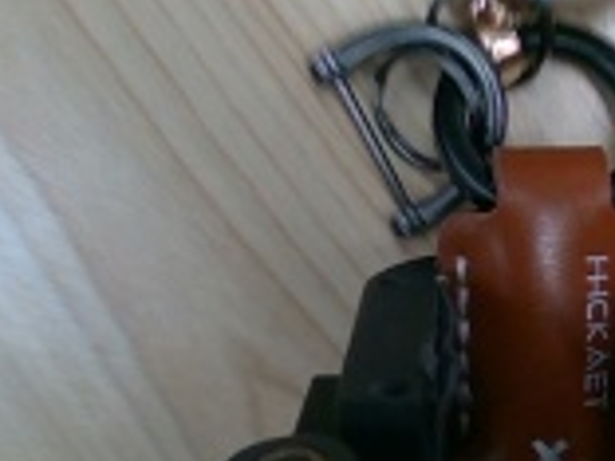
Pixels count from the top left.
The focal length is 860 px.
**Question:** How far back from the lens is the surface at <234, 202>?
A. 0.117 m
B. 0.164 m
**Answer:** A. 0.117 m

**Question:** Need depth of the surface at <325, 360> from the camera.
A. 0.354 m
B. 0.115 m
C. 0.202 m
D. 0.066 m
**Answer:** B. 0.115 m

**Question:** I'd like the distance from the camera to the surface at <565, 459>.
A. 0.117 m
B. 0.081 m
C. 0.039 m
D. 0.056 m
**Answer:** B. 0.081 m

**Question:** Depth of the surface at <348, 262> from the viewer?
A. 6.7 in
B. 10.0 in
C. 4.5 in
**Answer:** C. 4.5 in

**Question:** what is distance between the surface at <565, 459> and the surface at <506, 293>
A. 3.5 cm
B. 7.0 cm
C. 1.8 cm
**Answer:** C. 1.8 cm

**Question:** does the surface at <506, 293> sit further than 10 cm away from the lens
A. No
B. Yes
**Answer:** A. No

